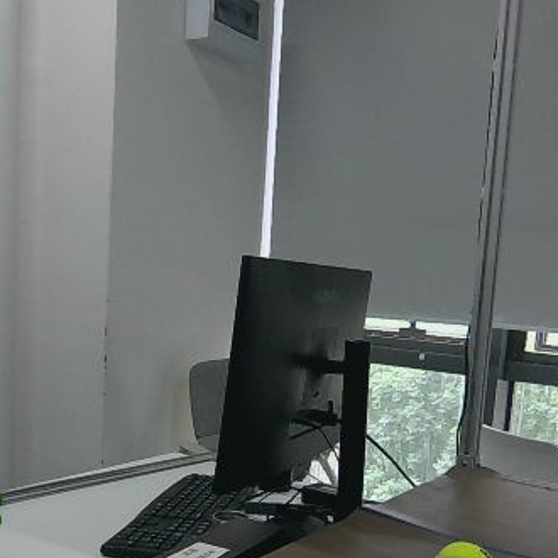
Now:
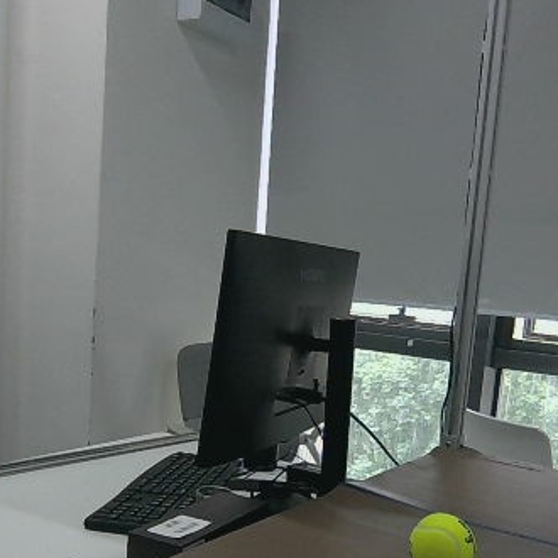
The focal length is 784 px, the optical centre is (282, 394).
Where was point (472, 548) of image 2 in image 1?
out of view
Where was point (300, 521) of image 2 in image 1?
[318, 548]
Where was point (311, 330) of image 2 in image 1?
[326, 352]
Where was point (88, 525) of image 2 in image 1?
[105, 551]
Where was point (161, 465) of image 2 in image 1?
[176, 488]
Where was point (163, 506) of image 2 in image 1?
[179, 531]
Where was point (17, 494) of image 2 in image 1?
[33, 520]
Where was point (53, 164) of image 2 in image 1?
[63, 185]
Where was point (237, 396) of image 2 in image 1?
[253, 422]
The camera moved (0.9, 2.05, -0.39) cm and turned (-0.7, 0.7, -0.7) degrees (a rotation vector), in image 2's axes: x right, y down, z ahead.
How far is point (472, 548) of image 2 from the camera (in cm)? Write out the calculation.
In image 1: out of view, so can't triangulate
Depth by eye ≈ 80.3 cm
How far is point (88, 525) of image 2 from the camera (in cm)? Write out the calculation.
In image 1: (105, 551)
Lens distortion: small
Without the rotation = (105, 551) rotated by (0.7, -0.7, 0.7) degrees = (93, 539)
Parallax in y = 539 - 525 = 14 px
Pixels from centre = 539 - 394 = 145 px
Depth = (focal length × move down - pixels from centre × move ahead) / parallax = (784 × 2.05 - 145 × (-0.39)) / 14 = (1607.2 - (-56.55)) / 14 = 1663.75 / 14 = 118.8 cm
